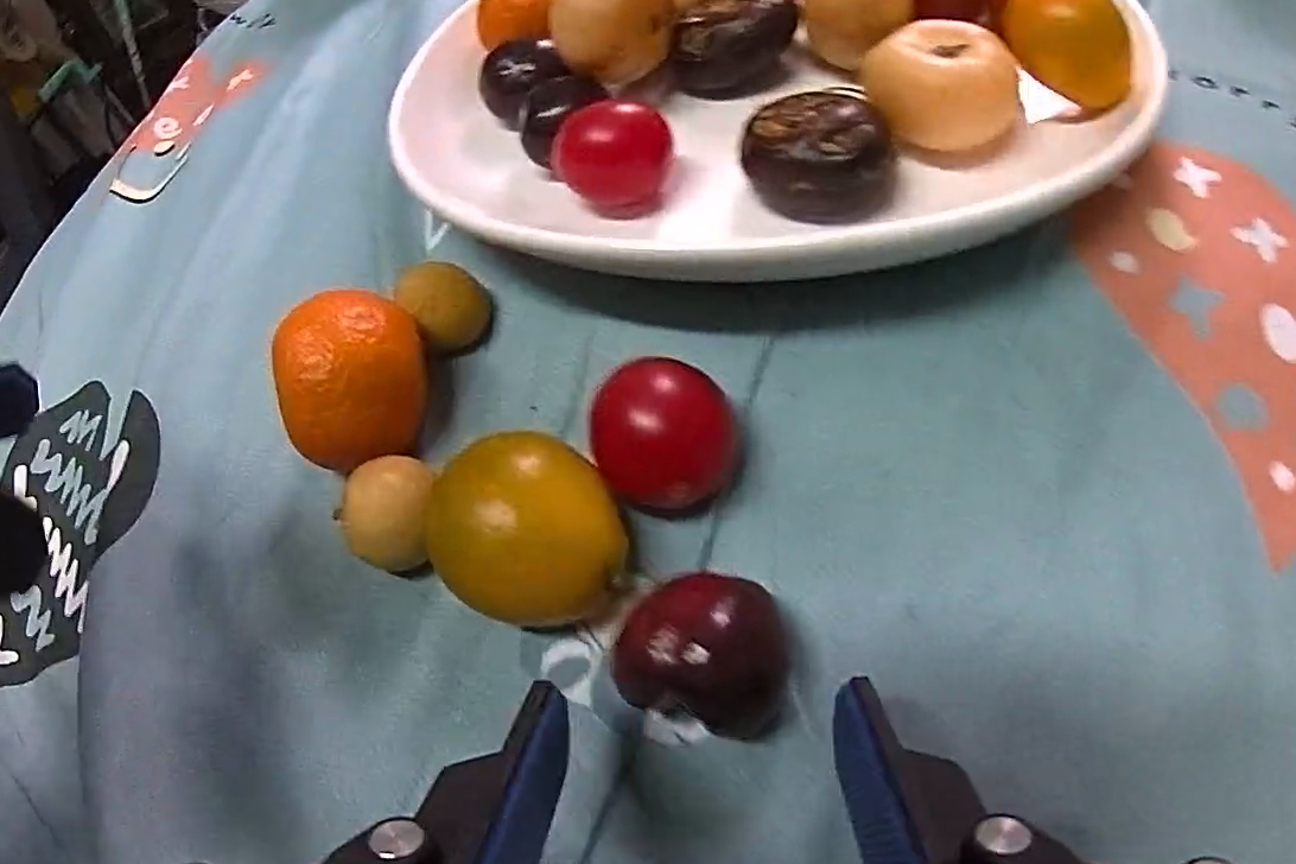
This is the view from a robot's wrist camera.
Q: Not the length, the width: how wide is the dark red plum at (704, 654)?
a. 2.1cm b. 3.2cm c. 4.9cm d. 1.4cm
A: b. 3.2cm
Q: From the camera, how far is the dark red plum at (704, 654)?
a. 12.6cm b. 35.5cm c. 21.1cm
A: a. 12.6cm
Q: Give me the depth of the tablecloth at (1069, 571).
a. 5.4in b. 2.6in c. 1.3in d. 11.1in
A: a. 5.4in
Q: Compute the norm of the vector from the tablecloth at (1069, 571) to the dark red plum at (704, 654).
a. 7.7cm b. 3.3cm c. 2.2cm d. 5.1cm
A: a. 7.7cm
